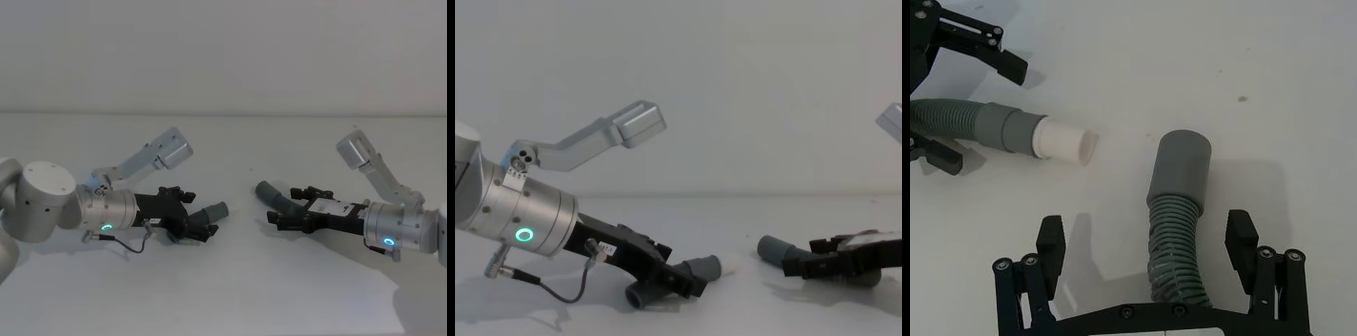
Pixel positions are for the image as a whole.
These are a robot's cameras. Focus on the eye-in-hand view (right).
[request] Could you estimate how far the spot at <978, 86> is from the camera, in m? Number only.
[reply] 0.300
[request] How far is the spot at <1118, 73> from where the picture was taken, in m? Number only.
[reply] 0.275
[request] Is the spot at <1246, 41> less than 0.66 m from the camera? Reply YES or NO.
[reply] YES
[request] Give the depth of the spot at <1019, 75> relative to the camera. (in m) Number only.
[reply] 0.261
[request] The spot at <1217, 129> is how far from the spot at <1019, 75>, in m? Number only.
[reply] 0.140
[request] At what distance from the camera does the spot at <941, 109> appear, in m? Number only.
[reply] 0.235
